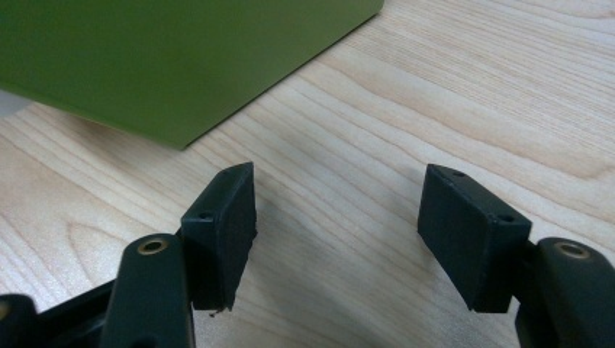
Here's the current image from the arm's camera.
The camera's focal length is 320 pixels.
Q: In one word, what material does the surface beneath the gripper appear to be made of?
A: Wood
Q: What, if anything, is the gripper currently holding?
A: Nothing at all
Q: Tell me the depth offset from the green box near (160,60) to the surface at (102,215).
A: The gap is 2.0 centimeters.
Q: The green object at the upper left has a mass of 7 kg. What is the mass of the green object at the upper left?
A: The green object has a mass of 7 kg.
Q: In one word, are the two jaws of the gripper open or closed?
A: Open
